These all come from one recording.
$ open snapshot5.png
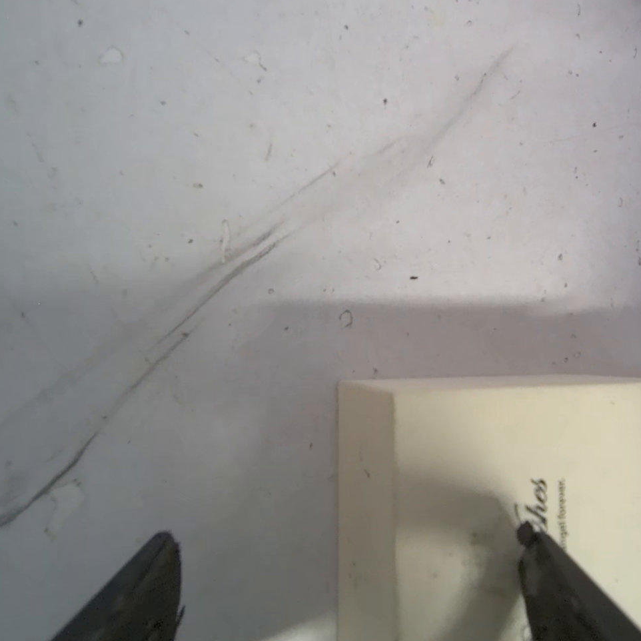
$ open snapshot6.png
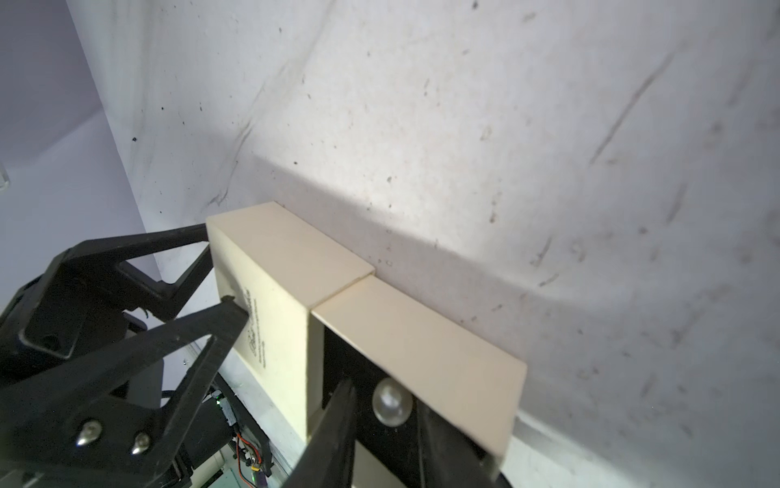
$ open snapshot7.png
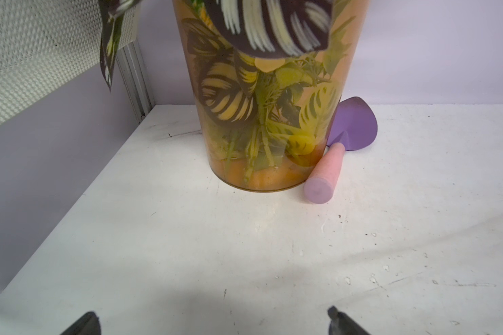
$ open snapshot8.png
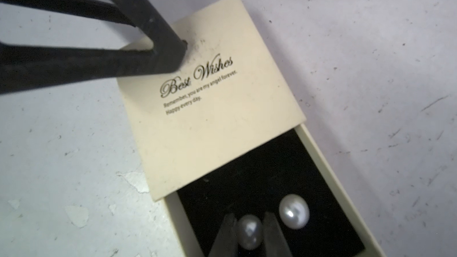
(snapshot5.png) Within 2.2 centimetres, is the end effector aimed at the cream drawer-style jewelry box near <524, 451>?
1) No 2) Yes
1) No
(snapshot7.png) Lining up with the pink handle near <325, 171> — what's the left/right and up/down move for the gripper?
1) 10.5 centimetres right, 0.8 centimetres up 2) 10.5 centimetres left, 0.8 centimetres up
1) 10.5 centimetres right, 0.8 centimetres up
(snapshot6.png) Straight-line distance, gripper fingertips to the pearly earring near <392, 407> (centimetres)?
0.8 centimetres.
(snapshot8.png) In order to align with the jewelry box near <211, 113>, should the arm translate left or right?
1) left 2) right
1) left
